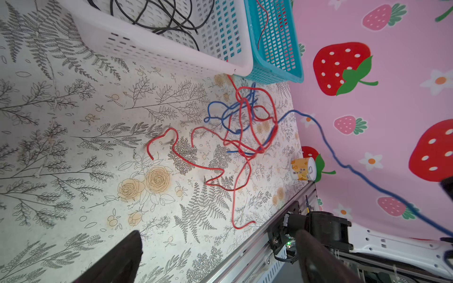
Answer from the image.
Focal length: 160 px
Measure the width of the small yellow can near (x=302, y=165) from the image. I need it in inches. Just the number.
3.4

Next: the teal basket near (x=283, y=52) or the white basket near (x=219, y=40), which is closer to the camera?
white basket

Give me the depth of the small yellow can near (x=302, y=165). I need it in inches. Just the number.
20.7

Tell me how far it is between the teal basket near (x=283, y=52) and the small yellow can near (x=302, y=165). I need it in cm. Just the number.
34.1

